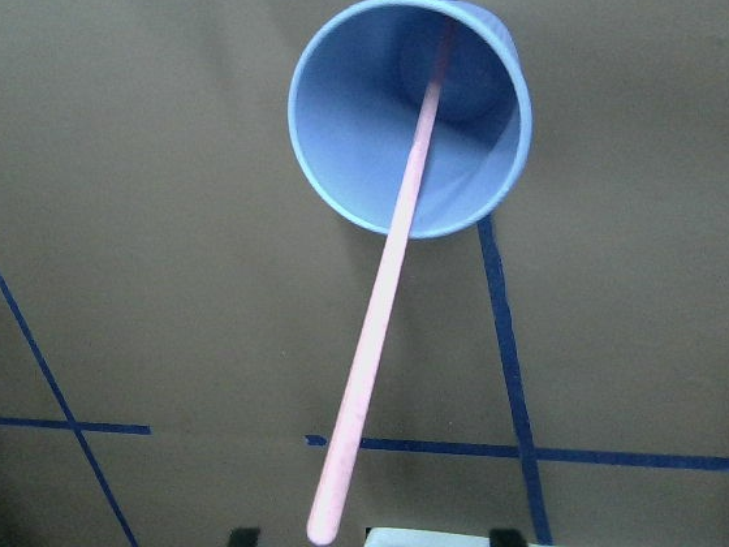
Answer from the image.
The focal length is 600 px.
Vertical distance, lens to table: 29.9 cm
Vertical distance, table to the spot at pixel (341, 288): 0.0 cm
